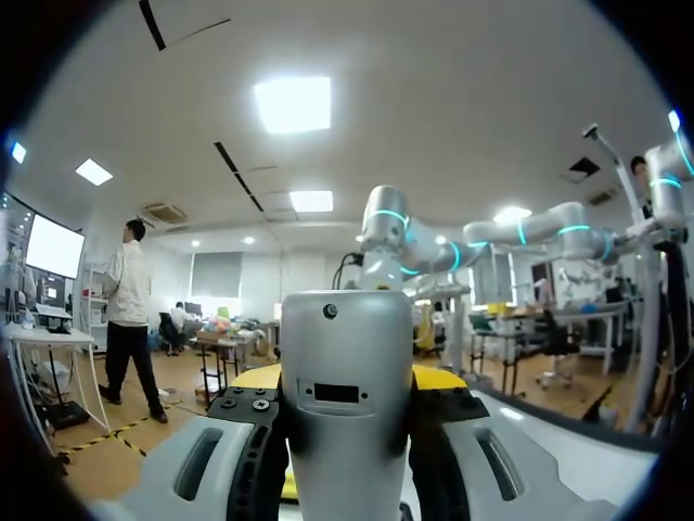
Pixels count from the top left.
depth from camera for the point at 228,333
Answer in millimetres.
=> around 1839 mm
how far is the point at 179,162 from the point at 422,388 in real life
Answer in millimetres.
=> around 3015 mm
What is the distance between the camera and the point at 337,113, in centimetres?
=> around 169.3 cm
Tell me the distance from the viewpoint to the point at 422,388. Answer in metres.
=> around 0.078 m
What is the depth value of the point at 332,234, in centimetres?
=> around 444.3 cm
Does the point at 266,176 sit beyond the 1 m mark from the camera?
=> yes
